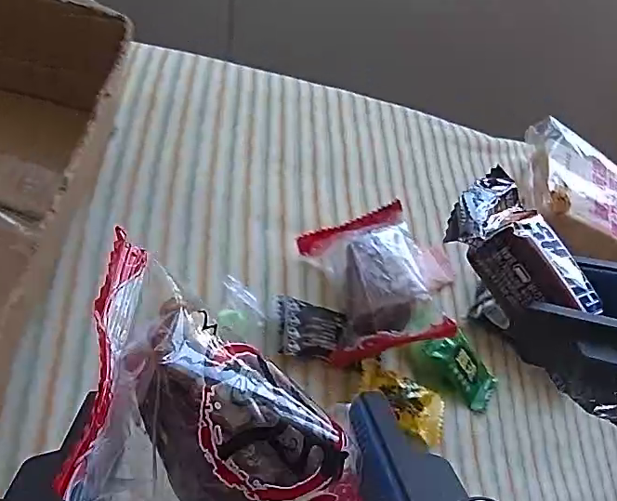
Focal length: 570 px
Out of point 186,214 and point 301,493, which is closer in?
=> Point 301,493.
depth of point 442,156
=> 37 centimetres.
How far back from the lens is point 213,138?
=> 30 centimetres.
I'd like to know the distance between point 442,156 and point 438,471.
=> 30 centimetres.
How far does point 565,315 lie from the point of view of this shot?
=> 15 centimetres.
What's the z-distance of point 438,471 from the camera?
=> 9 centimetres.
